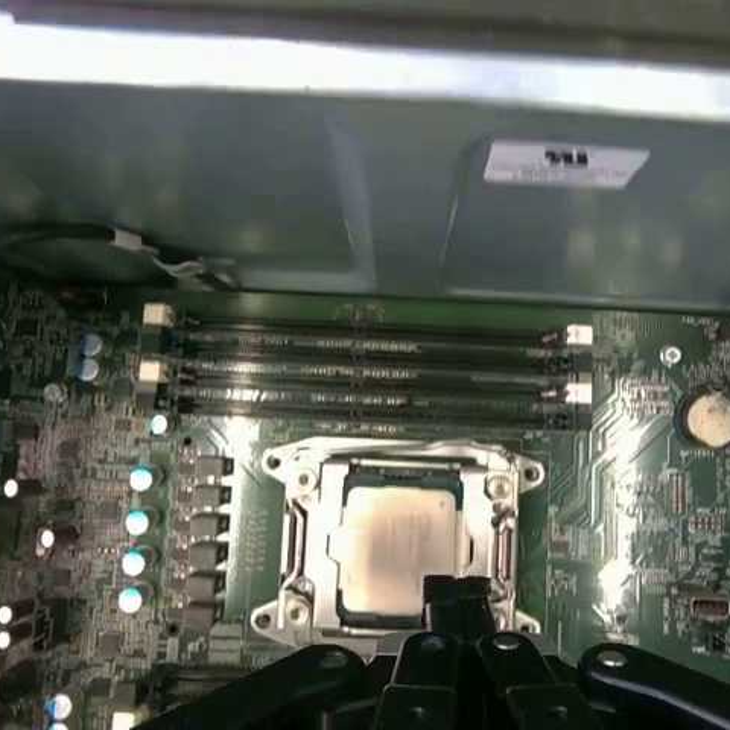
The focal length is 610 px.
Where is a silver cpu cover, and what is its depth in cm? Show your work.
Pixel: (385, 513)
Endpoints: (282, 541), (518, 549)
Apparent size = sqrt((518 - 282)^2 + (549 - 541)^2) = 236 px
Actual size: about 8.3 cm
Distance = focal length * actual size / apparent size = 610 * 8.3 / 236 = 21.5 cm
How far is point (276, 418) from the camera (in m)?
0.220
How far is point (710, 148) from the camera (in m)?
0.109
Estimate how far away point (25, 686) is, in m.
0.203
